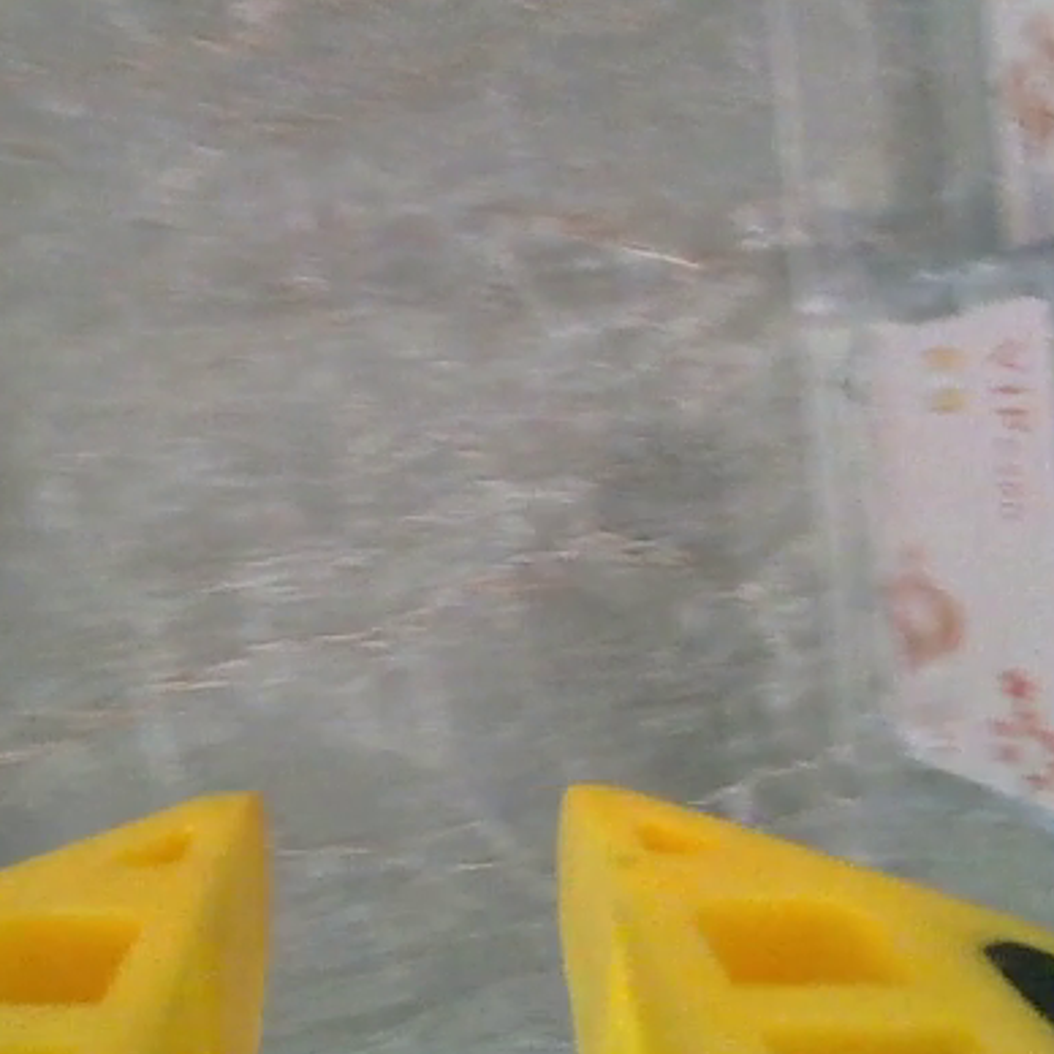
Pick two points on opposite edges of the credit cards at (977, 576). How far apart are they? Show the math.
Actual size ≈ 8.7 cm
Edges: (953, 316), (998, 792)
Size in the image = √((998 − 953)² + (792 − 316)²) = 478 px
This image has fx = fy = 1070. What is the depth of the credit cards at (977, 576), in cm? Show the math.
Distance from the camera = focal length × actual size ÷ size in the image = 1070 × 8.7 ÷ 478 = 19.5 cm
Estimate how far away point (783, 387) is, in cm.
23.1
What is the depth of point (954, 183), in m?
0.217
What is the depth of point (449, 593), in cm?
24.6
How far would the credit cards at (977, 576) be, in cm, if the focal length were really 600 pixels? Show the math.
Distance from the camera = focal length × actual size ÷ size in the image = 600 × 8.7 ÷ 478 = 10.9 cm
